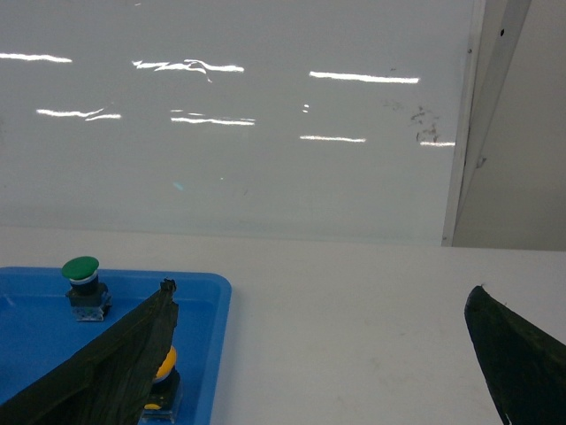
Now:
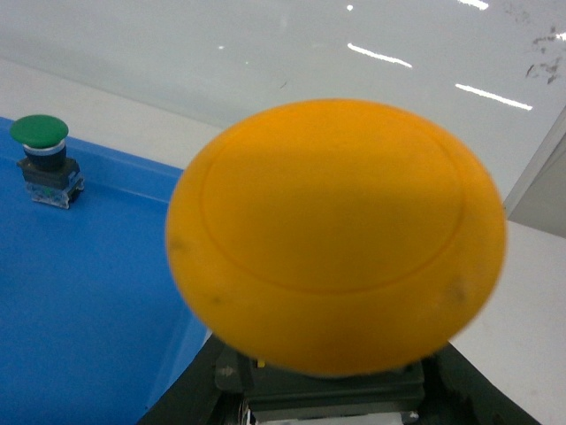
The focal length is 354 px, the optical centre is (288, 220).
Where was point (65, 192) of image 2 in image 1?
[100, 308]
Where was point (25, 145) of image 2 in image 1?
[70, 279]
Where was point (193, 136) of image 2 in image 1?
[185, 247]
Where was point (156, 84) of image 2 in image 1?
[151, 216]
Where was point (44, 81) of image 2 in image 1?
[67, 235]
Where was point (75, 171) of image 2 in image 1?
[105, 291]
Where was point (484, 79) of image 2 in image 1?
[388, 150]
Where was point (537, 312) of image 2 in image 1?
hidden
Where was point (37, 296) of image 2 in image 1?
hidden
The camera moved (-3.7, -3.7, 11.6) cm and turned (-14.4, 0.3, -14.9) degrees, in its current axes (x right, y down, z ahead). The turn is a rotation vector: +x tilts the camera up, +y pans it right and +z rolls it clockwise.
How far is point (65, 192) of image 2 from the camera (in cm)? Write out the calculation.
Same point in image 1: (100, 308)
Lens distortion: small
With the camera's turn undone = (100, 308) rotated by (14.4, -0.3, 14.9) degrees = (95, 168)
Shift in x = 95 - 65 = 30 px
Pixels from centre = 95 - 288 = -193 px
Depth = (focal length · move right - pixels from centre · move ahead) / shift = (354 · (-3.7) - (-193) · 11.6) / 30 = (-1309.8 - (-2238.8)) / 30 = 929 / 30 = 31.0 cm
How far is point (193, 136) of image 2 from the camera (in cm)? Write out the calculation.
Same point in image 1: (185, 247)
Lens distortion: small
With the camera's turn undone = (185, 247) rotated by (14.4, -0.3, 14.9) degrees = (189, 130)
Shift in y = 130 - 136 = -6 px, too small to triangulate
Depth by eye ≈ 45.4 cm
